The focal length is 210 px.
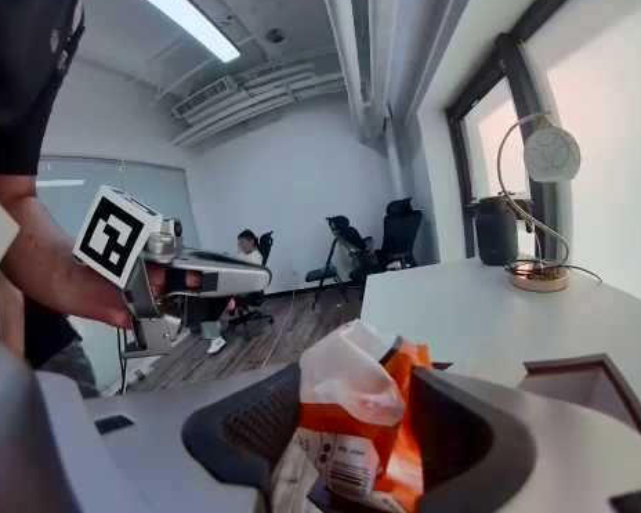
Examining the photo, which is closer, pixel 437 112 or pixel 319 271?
pixel 437 112

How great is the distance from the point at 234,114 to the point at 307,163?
127.6 centimetres

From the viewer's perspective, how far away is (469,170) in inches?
54.16

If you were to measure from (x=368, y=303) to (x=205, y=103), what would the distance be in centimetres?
325.0

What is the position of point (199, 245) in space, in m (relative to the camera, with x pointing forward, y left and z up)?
(3.280, 1.974, 0.191)

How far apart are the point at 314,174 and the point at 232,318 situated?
2193mm

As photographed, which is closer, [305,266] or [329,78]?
[329,78]

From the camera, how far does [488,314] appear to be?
0.32m

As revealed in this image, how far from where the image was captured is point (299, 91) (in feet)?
7.76

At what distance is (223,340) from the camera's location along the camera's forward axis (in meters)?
2.23

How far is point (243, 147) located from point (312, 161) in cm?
115.4

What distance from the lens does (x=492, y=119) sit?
36.26 inches

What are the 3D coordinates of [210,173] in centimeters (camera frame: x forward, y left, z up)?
(323.1, 182.1, 134.8)

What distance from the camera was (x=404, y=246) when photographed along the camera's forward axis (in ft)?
6.43

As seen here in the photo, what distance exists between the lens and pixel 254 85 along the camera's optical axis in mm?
2345

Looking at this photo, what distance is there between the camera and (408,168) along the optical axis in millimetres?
2242

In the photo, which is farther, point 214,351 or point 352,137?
point 352,137
